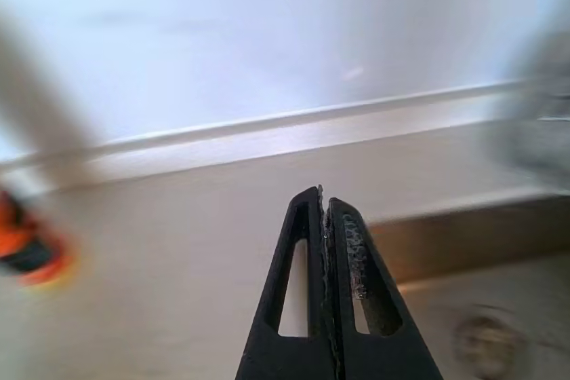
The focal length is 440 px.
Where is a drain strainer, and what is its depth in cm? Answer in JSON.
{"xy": [489, 342], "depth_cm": 58.1}
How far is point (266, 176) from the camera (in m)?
0.472
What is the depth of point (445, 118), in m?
0.481
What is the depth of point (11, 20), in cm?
30.2
